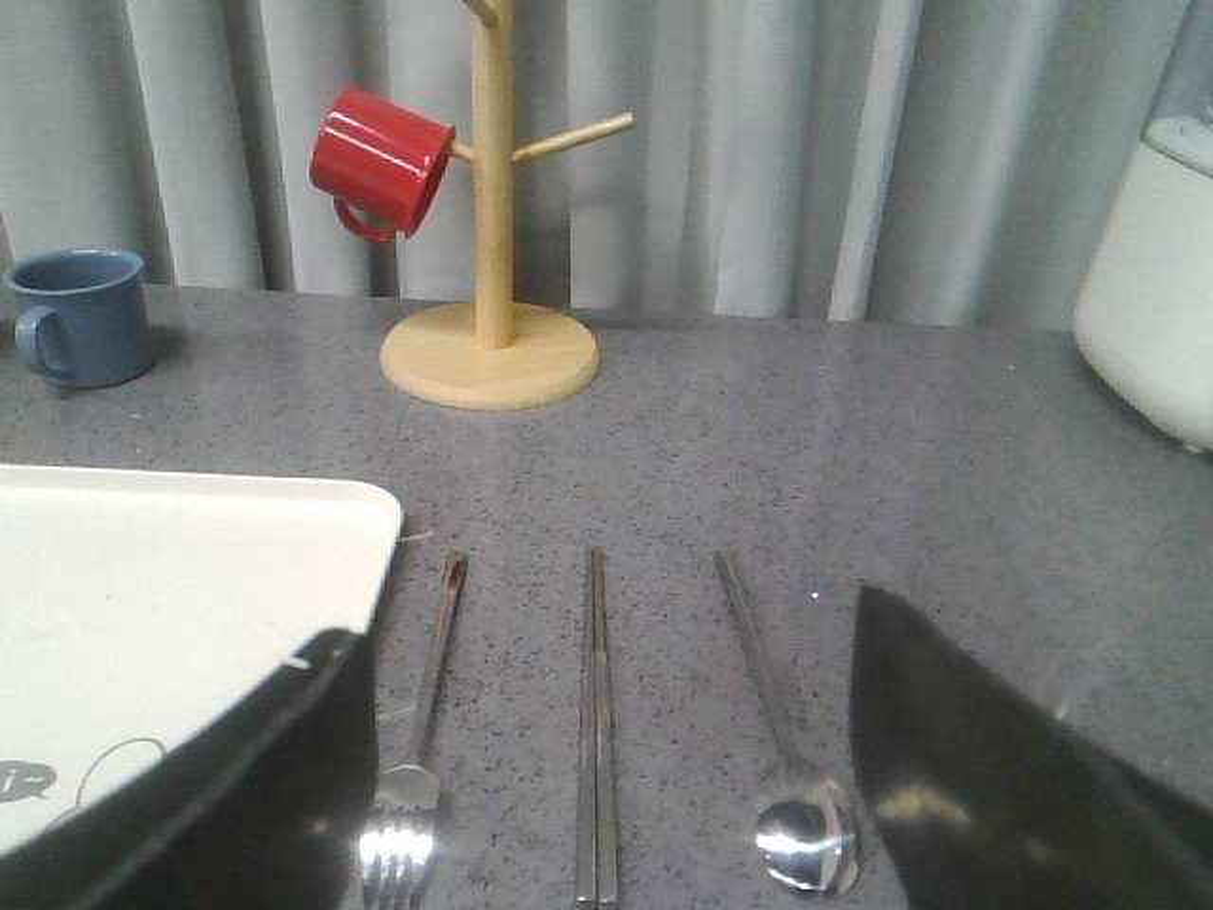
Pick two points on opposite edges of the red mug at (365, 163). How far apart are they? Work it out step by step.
Actual span ≈ 7.1 cm
Opposite edges: (317, 143), (433, 193)
Span in the image = √((433 - 317)² + (193 - 143)²) = 126 px
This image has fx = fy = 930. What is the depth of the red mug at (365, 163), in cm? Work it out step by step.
Distance = focal length · actual span / span in the image = 930 · 7.1 / 126 = 52.4 cm
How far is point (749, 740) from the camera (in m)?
0.37
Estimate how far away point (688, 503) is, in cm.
50.7
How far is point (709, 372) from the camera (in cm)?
63.9
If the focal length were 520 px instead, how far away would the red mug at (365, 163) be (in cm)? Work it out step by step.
Distance = focal length · actual span / span in the image = 520 · 7.1 / 126 = 29.3 cm
